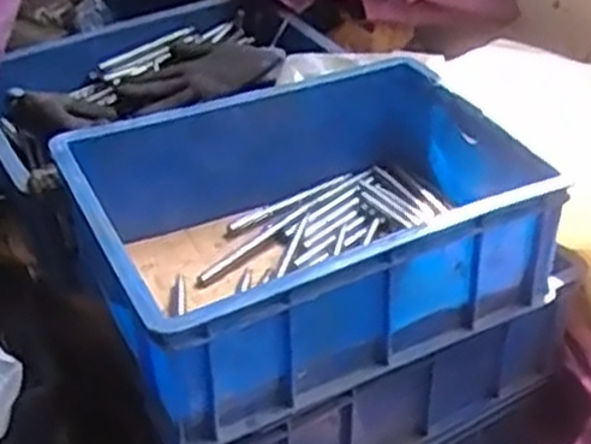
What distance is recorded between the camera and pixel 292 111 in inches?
37.14

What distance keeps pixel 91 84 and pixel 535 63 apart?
53.1cm

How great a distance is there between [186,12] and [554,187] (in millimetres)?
603

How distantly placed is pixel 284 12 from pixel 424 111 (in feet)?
0.929

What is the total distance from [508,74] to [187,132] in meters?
0.398

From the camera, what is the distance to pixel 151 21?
1.174 m

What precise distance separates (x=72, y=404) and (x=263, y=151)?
0.350m

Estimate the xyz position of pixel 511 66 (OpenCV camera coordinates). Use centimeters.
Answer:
(25.4, -18.3, 104.7)

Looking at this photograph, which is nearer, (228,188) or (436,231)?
(436,231)

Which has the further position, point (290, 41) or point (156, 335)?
point (290, 41)

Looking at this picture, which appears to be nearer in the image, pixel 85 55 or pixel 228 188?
pixel 228 188

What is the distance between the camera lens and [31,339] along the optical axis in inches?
39.91

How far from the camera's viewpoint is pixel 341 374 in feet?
2.599

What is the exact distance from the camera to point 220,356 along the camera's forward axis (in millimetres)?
694

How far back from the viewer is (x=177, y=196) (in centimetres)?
94.5

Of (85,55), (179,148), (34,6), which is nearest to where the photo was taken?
(179,148)

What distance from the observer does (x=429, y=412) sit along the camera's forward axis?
900 mm

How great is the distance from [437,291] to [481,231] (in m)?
0.069

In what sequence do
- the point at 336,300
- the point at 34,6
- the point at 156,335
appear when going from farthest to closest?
1. the point at 34,6
2. the point at 336,300
3. the point at 156,335

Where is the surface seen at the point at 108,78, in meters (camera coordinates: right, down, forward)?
(-0.224, -0.173, 1.111)

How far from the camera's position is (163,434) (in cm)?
75.0

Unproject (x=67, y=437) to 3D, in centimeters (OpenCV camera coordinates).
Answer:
(-24.3, 23.1, 101.4)

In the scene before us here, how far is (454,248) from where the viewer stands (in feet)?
2.513
